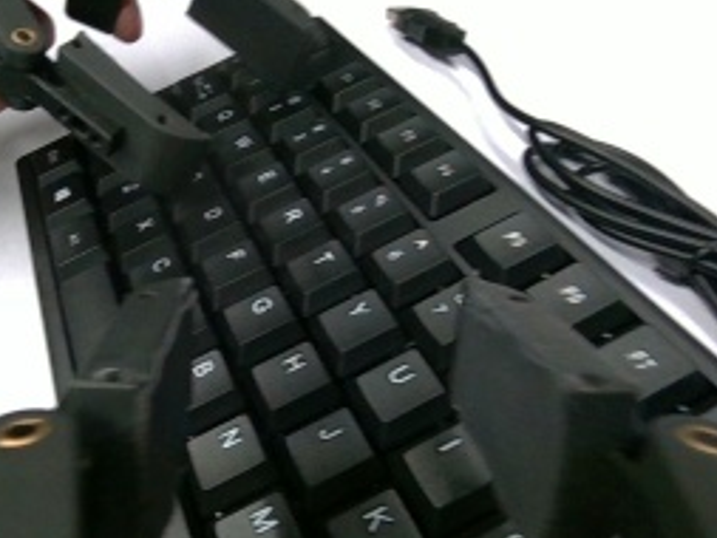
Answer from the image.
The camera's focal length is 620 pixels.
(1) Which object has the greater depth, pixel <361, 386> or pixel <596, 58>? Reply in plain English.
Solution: That's pixel <596, 58>.
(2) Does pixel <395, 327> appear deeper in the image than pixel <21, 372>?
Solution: nope
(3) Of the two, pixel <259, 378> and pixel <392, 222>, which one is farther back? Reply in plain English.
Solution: Looks like pixel <392, 222>.
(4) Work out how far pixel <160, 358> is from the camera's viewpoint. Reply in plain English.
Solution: Pixel <160, 358> sits about 7.3 cm away.
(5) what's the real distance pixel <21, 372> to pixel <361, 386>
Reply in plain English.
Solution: Best guess: 10.4 cm.
